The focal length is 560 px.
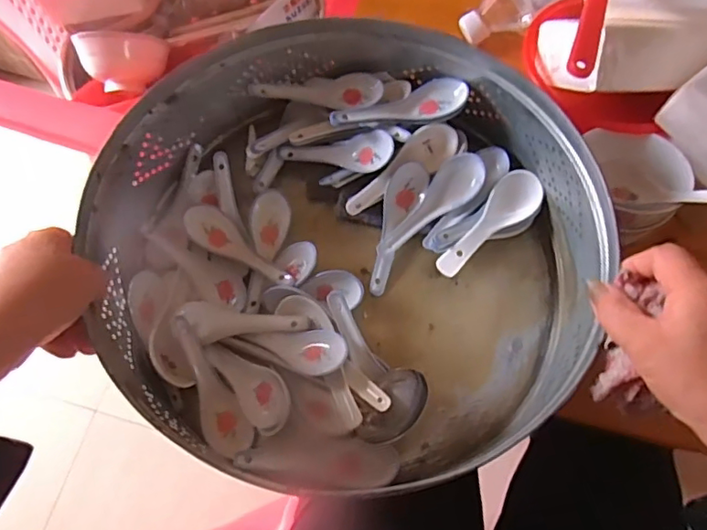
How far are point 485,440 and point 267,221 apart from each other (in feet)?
0.915

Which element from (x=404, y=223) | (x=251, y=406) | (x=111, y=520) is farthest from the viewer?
(x=111, y=520)

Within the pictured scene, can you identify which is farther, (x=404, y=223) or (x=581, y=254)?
(x=404, y=223)

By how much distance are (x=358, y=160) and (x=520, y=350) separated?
0.761 ft

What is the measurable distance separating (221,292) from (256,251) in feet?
0.169

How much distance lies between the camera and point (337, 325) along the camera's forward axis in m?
0.472

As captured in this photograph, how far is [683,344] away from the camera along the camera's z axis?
0.326 meters

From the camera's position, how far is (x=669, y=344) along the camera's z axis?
0.331 meters

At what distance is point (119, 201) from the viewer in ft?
1.576

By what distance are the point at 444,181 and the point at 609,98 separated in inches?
6.90

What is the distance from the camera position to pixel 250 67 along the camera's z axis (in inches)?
20.53

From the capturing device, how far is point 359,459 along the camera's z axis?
0.432 meters

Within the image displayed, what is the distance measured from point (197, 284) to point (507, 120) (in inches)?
12.69

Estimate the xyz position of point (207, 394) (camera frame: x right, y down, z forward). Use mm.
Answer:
(-122, 108, 468)

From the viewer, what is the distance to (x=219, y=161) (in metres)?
0.541

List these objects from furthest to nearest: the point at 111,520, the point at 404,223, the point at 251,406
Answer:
1. the point at 111,520
2. the point at 404,223
3. the point at 251,406

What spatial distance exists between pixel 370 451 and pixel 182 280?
229 mm

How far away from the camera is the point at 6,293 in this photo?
0.326m

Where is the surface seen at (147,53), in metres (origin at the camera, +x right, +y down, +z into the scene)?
(-0.261, -0.268, 0.709)

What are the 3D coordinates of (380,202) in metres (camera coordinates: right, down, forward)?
(0.025, -0.059, 0.526)

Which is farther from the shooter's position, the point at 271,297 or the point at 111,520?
the point at 111,520

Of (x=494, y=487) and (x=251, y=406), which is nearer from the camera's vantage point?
(x=251, y=406)

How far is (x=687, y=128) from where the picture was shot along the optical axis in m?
0.470
